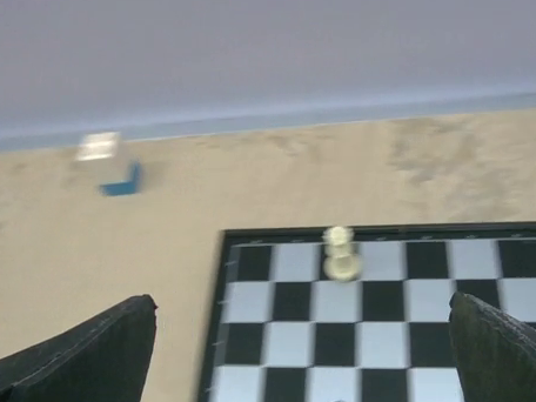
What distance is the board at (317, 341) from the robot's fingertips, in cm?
24.4 centimeters
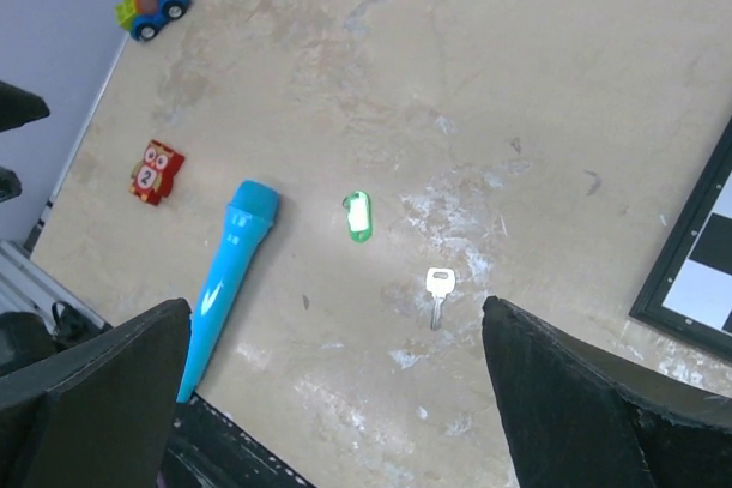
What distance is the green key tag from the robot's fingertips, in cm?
35.7 centimeters
